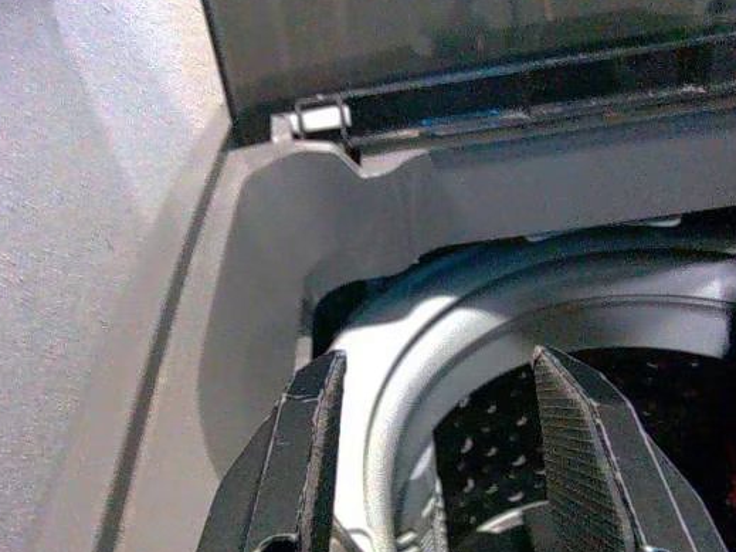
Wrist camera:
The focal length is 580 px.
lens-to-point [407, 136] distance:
13.0 inches.
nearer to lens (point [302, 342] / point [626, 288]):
Point [302, 342].
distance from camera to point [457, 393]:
17.8 inches.
